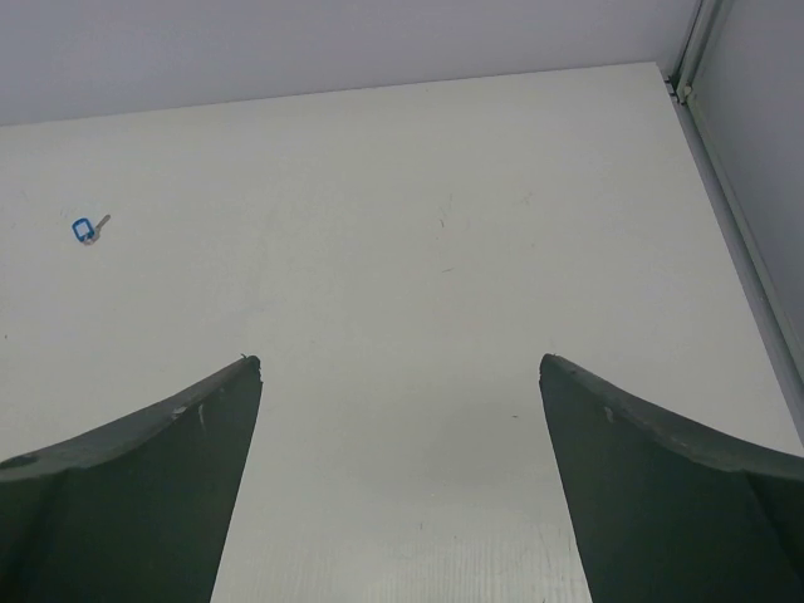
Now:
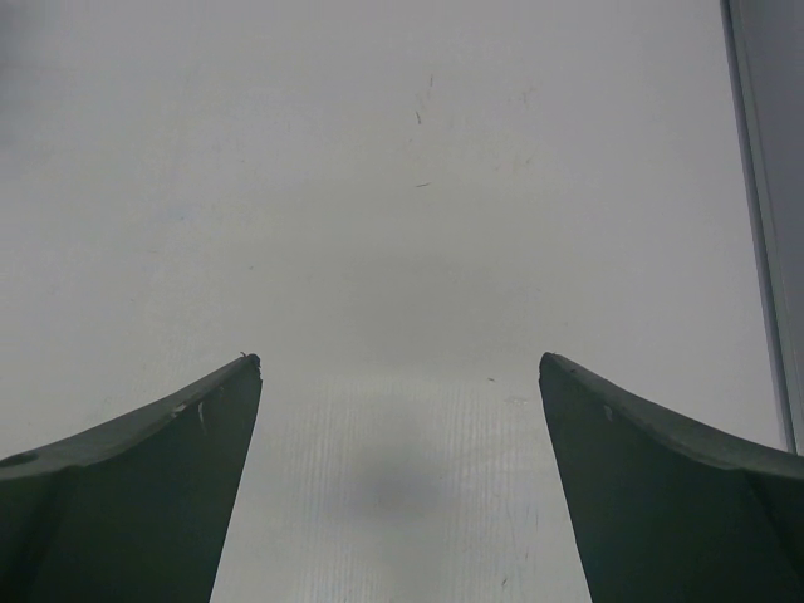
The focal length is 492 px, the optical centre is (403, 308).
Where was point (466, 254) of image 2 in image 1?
[485, 319]
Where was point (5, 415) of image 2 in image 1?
hidden
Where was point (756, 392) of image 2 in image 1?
[770, 416]
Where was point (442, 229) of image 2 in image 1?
[464, 302]
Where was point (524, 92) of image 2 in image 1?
[524, 199]
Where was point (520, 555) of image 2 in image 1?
[554, 577]
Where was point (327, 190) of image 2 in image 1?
[371, 282]
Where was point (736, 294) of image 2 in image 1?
[733, 332]
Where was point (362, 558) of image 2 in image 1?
[404, 580]
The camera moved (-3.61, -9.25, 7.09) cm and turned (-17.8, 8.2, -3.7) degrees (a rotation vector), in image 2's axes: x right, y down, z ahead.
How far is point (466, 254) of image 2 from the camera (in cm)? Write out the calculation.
Match in image 1: (485, 319)
Lens distortion: small
Corrected for the turn = (485, 319) rotated by (17.8, -8.2, 3.7) degrees = (419, 166)
Shift in y = 166 − 254 = -88 px
Pixels from centre = 166 − 308 = -142 px
Depth = (focal length × move down − pixels from centre × move ahead) ÷ shift = (492 × (-9.25) − (-142) × 7.09) ÷ (-88) = (-4551 − (-1006.78)) ÷ (-88) = -3544.22 ÷ (-88) = 40.3 cm
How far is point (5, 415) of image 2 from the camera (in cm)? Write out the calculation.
Match in image 1: hidden, so can't triangulate
Depth by eye ≈ 36.4 cm
